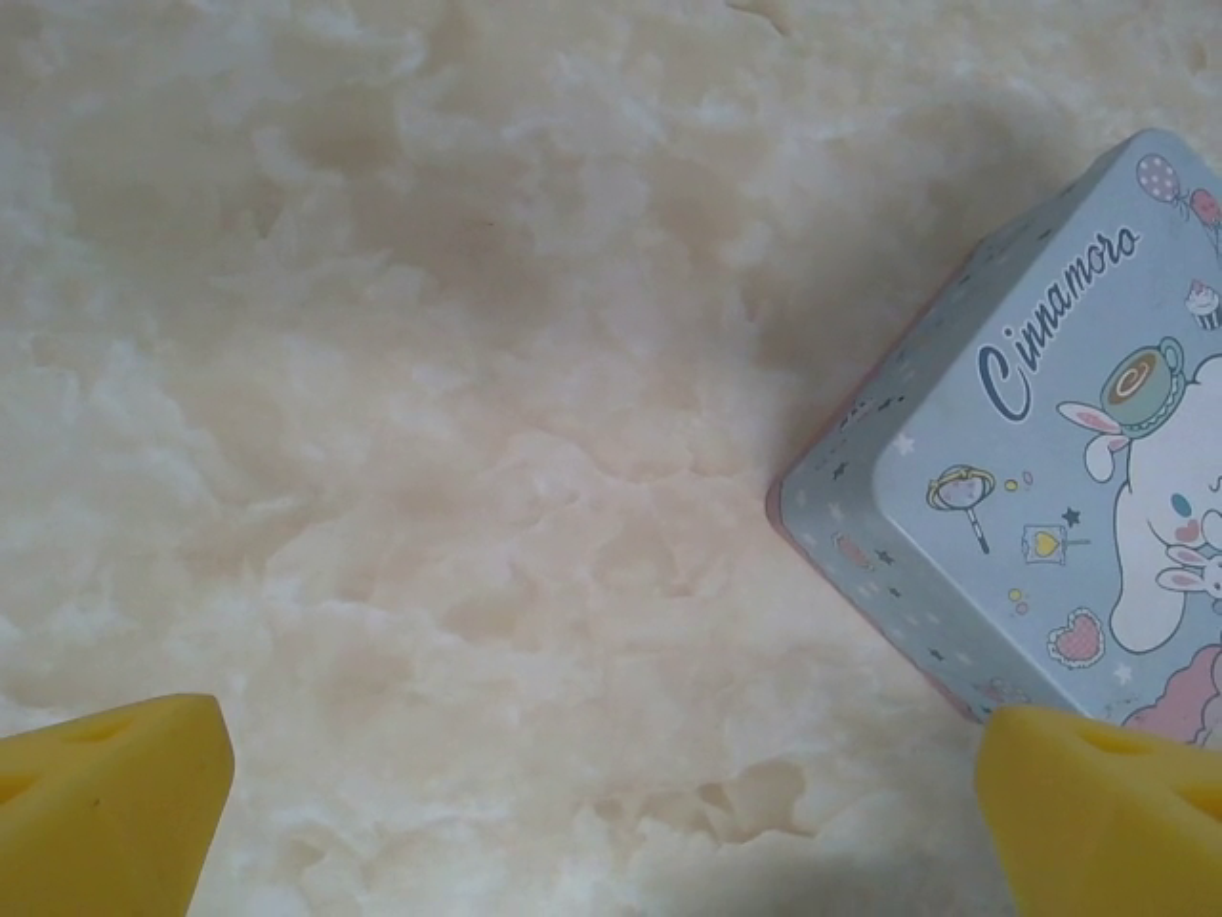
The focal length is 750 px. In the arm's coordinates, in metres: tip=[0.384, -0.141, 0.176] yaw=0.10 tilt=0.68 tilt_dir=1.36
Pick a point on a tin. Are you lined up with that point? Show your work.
Tin: at (1070, 497)
Where the gripper would land if it went straight down: (482, 658)
Error right in the image ~ 0.160 m
Error up in the image ~ 0.049 m
Image right, in the arm's axes = (cos(yaw), sin(yaw)) = (cos(0.10), sin(0.10)) = (0.995, 0.100)
Image up, in the arm's axes = (-sin(yaw), cos(yaw)) = (-0.100, 0.995)
Move = error right * image right + error up * image up = 0.160 * (0.995, 0.100) + 0.049 * (-0.100, 0.995) = (0.154, 0.065) m
New position = tip + move = (0.384, -0.141) + (0.154, 0.065) = (0.538, -0.076) m
Distance to move = sqrt(0.154**2 + 0.065**2) = 0.167 m
Lined up (within 0.02 m)? 0.167 >= 0.02, so no
